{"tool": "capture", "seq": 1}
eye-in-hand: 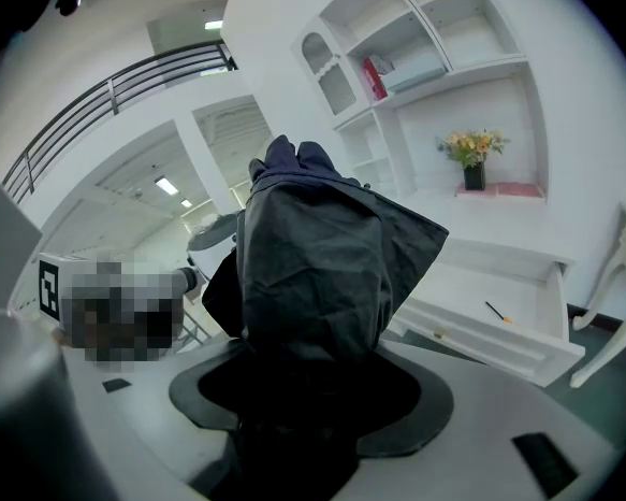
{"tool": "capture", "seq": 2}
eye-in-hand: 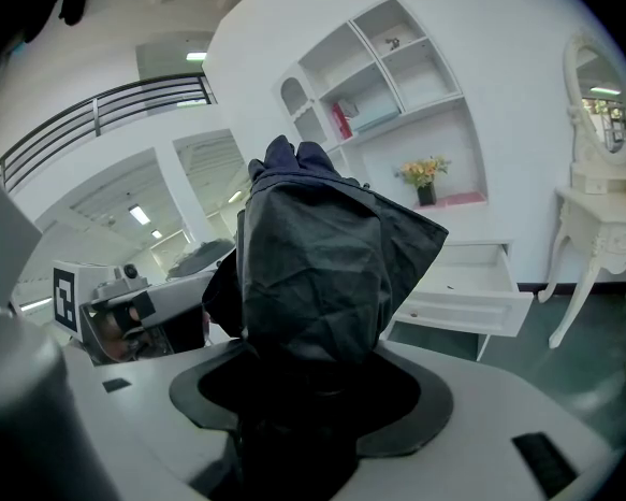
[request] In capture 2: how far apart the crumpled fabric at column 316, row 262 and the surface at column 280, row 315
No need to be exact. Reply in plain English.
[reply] 3 cm
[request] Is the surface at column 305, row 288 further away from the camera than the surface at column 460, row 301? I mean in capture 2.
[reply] no
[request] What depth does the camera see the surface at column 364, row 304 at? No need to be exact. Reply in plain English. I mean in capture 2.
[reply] 8 cm.
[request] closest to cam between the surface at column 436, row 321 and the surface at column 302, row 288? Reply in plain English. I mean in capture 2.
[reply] The surface at column 302, row 288 is nearer.
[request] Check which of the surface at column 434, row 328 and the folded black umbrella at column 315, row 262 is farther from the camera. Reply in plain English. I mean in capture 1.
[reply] The more distant is the surface at column 434, row 328.
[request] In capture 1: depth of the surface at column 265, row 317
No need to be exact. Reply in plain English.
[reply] About 7 cm.
